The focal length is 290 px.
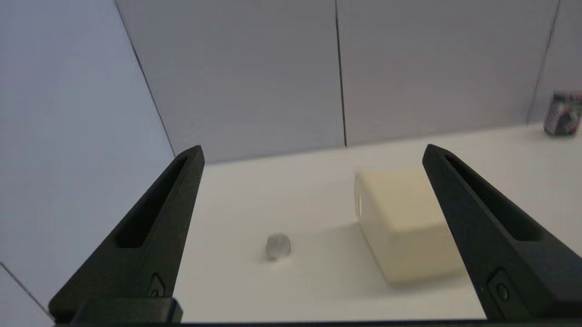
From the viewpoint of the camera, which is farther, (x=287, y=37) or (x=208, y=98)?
(x=208, y=98)

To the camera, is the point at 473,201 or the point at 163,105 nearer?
the point at 473,201

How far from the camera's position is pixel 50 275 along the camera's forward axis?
354mm

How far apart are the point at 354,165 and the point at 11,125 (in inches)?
20.96

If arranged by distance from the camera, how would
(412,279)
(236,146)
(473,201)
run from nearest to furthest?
(473,201) < (412,279) < (236,146)

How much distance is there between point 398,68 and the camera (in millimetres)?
598

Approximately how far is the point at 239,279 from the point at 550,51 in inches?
28.75

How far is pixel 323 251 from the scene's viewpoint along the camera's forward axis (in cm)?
42.1

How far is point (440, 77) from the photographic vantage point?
0.608 metres

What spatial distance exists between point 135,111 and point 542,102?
0.857 metres

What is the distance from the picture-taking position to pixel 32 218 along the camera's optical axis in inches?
13.27

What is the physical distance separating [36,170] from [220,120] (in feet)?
1.180

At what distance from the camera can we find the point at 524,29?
0.560 m

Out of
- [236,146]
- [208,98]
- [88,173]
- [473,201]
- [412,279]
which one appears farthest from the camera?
[236,146]

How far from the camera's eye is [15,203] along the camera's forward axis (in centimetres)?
32.0

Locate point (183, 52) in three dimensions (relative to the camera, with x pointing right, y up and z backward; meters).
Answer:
(-0.223, 0.231, -0.583)

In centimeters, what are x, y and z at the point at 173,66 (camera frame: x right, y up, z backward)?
(-25.0, 20.7, -59.8)

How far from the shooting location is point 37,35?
1.193ft

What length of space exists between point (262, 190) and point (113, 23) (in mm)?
406

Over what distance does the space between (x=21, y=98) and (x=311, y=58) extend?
1.488 feet

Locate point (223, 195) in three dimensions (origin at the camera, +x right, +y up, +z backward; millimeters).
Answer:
(-145, -58, -595)

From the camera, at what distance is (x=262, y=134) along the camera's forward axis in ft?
2.216

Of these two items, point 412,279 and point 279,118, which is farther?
point 279,118
